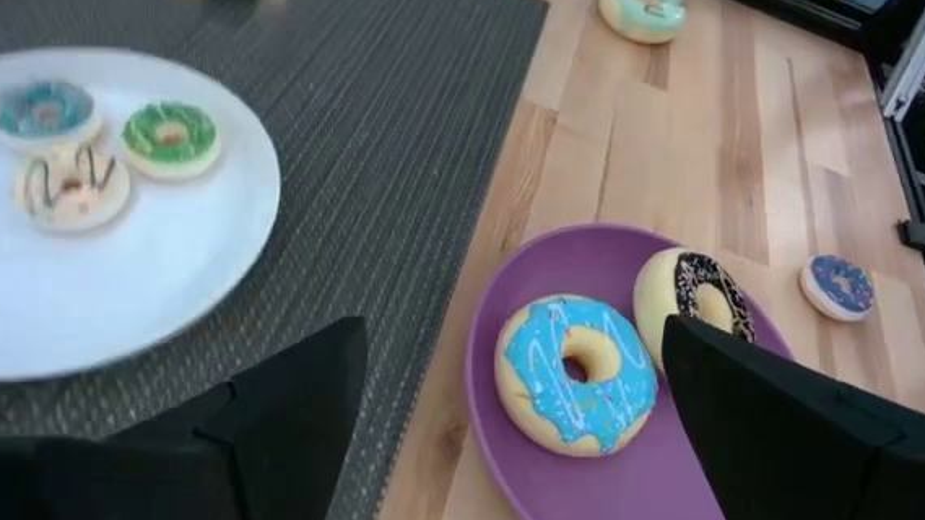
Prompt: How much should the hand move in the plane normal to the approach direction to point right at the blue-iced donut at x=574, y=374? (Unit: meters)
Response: right by 0.042 m / down by 0.097 m

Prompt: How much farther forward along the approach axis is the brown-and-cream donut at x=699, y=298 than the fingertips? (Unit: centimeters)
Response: about 16.1 cm

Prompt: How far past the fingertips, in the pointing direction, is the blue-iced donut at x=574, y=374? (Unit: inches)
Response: about 5.4 in

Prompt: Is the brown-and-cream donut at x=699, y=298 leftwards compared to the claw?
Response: no

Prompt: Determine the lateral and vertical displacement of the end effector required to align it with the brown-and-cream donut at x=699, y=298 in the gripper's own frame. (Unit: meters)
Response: right by 0.112 m / down by 0.064 m

